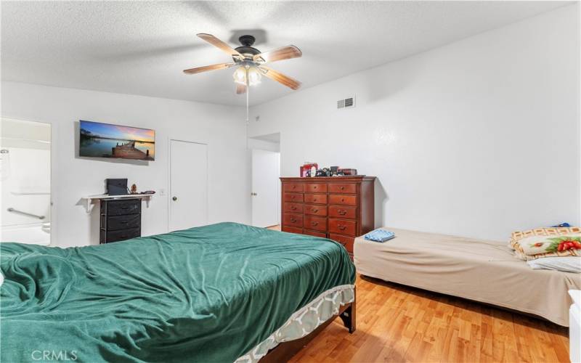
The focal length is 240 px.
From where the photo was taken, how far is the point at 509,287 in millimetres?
2094

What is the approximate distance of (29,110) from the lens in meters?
3.36

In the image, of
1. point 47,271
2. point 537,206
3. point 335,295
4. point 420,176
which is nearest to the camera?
point 47,271

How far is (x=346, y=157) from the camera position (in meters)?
4.03

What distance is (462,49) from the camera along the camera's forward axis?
9.72 feet

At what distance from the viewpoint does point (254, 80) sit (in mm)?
2695

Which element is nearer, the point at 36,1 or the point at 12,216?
the point at 36,1

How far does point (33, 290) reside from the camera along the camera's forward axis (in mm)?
1092

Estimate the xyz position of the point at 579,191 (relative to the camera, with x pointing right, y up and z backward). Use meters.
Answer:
(2.87, -0.10, -2.34)

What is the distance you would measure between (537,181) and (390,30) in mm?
2308

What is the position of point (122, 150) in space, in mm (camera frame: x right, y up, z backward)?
(-2850, 523, -3996)

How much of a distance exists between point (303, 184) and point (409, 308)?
226 centimetres

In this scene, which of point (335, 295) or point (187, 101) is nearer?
point (335, 295)

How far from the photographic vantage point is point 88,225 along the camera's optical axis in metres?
3.78

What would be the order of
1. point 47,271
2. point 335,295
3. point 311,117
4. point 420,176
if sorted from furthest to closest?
point 311,117
point 420,176
point 335,295
point 47,271

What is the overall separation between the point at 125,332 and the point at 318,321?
1178 millimetres

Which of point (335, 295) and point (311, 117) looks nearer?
point (335, 295)

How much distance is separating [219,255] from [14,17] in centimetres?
288

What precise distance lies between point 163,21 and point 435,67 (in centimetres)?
330

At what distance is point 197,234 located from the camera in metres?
2.32

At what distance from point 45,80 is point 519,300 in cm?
611

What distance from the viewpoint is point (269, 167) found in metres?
5.99

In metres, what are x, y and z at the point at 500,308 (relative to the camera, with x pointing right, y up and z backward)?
(2.04, -1.23, -2.29)
